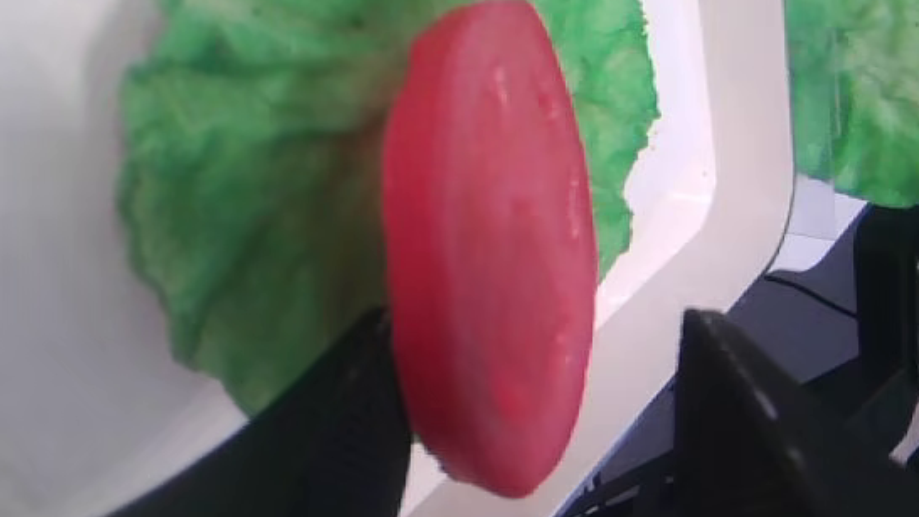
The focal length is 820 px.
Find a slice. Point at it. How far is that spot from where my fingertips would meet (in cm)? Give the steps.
Where the fingertips would meet: at (547, 342), depth ≈ 12.1 cm
Slice: at (483, 167), depth ≈ 11.0 cm
Forward = object depth − fingertip depth = 11.0 − 12.1 = -1.1 cm
Right of the fingertips ≈ -0.9 cm
Down from the fingertips ≈ -2.6 cm
Total distance = √(forward² + right² + down²) = √((-1.1)² + (-0.9)² + (-2.6)²) = 3.0 cm
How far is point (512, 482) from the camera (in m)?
0.116
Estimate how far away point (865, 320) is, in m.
0.464
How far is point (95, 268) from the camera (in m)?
0.130
